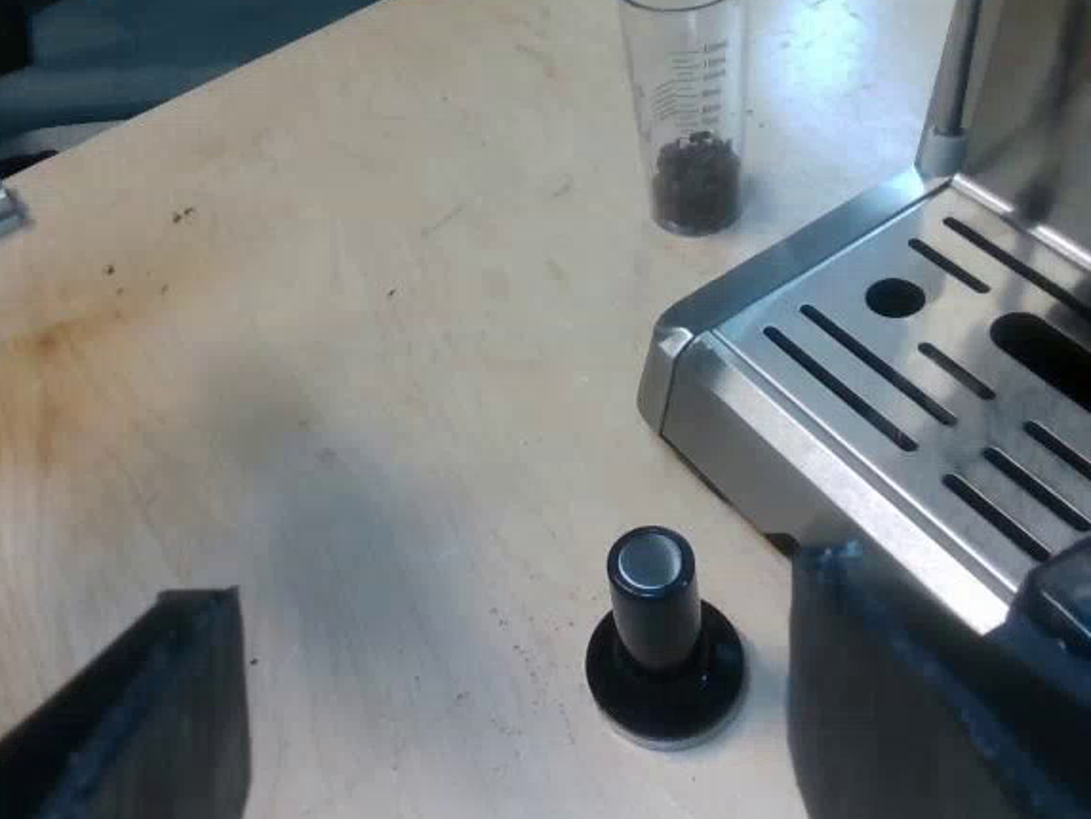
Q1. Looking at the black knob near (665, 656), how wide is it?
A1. roughly 4.7cm

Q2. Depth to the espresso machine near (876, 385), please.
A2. roughly 37.1cm

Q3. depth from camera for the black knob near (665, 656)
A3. roughly 34.6cm

